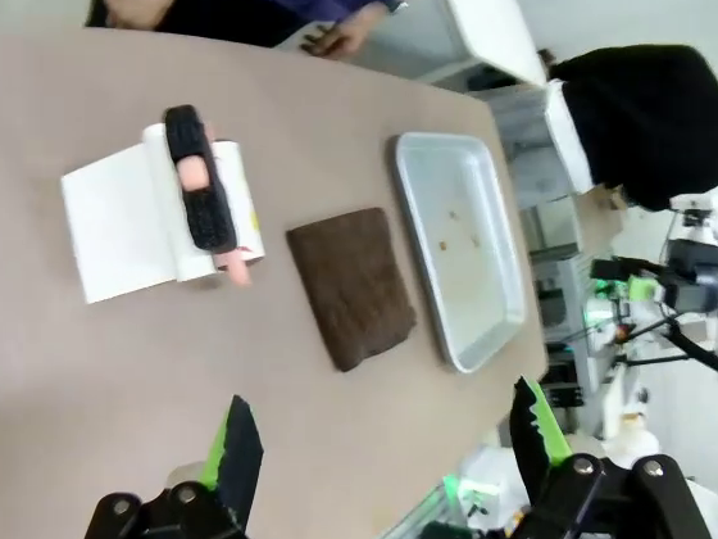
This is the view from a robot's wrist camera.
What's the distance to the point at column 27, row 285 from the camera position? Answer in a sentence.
The camera is separated from the point at column 27, row 285 by 0.28 meters.
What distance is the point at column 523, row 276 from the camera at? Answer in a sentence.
The point at column 523, row 276 is at a depth of 0.92 meters.
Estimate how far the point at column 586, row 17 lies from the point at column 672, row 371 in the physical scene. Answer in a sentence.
From the point at column 672, row 371 to the point at column 586, row 17 it is 2.86 meters.
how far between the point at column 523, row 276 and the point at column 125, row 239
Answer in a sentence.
Taking depth into account, the point at column 523, row 276 and the point at column 125, row 239 are 0.80 meters apart.
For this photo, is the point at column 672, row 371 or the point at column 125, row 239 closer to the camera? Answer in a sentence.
The nearer to the camera, of the point at column 672, row 371 and the point at column 125, row 239, is the point at column 125, row 239.
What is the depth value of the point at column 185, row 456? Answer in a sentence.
The distance between the camera and the point at column 185, row 456 comes out to 0.35 meters.
